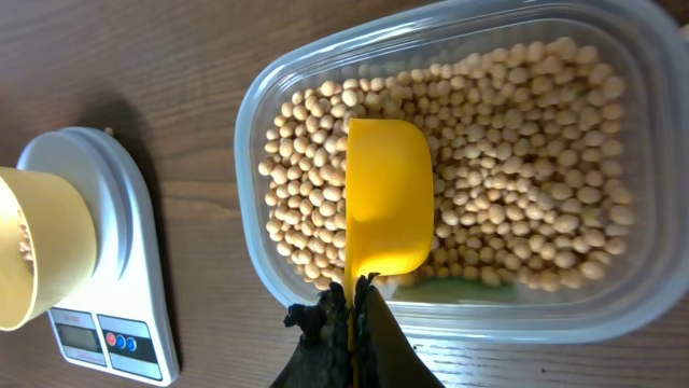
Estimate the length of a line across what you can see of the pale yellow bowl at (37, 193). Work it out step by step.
Actual size ≈ 9.5 cm
Edges: (48, 175), (48, 308)
Apparent size = 308 - 175 = 133 px
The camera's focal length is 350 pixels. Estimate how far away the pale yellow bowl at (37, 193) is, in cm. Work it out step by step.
Depth = focal length × actual size / apparent size = 350 × 9.5 / 133 = 25.0 cm
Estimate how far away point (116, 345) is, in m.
0.304
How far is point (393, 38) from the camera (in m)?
0.130
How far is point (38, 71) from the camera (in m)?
0.340
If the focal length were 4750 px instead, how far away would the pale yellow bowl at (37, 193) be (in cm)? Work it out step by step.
Depth = focal length × actual size / apparent size = 4750 × 9.5 / 133 = 339.3 cm
